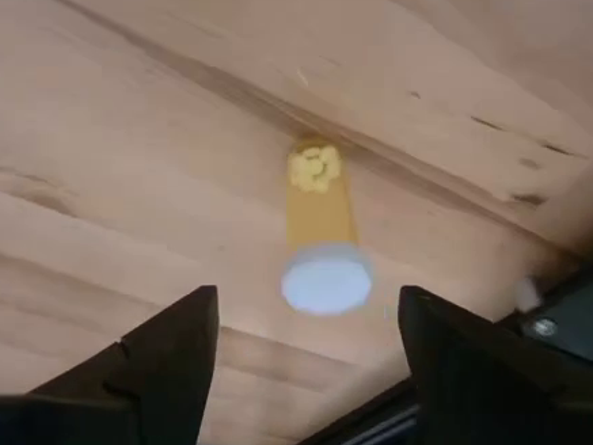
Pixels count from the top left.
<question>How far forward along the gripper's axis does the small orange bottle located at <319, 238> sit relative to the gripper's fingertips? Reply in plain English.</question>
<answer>0.024m.</answer>
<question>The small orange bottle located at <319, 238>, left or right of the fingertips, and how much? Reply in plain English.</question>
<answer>Close to 0.004m right.</answer>
